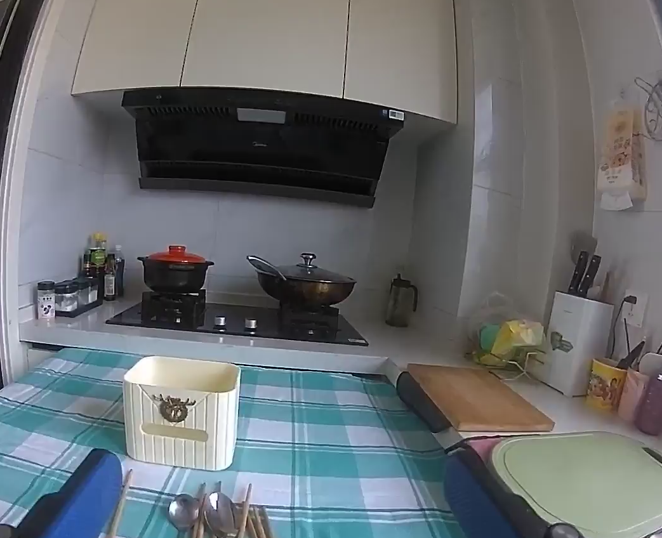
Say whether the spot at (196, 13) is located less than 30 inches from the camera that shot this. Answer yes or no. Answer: no
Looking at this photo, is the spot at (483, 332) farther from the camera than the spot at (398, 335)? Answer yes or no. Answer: no
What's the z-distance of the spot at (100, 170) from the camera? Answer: 52.3 inches
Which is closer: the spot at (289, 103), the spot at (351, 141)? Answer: the spot at (289, 103)
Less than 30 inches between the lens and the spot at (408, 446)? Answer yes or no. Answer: yes
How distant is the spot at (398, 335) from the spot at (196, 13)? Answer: 50.0 inches
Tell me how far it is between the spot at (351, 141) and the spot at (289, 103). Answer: 11.5 inches
